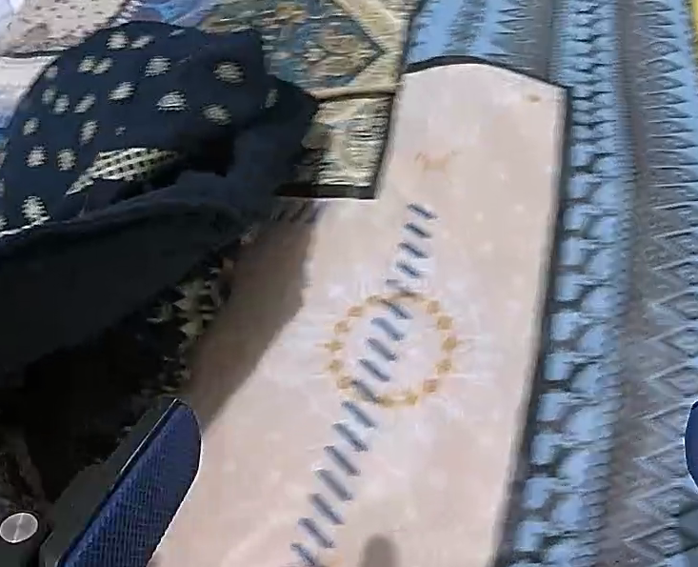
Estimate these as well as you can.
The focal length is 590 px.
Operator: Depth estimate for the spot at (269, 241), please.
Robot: About 29.4 centimetres from the camera.
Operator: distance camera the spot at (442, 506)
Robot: Roughly 19.9 centimetres from the viewpoint.
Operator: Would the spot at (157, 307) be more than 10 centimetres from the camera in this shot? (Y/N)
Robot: Y.
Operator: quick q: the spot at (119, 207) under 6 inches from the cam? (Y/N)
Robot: N.
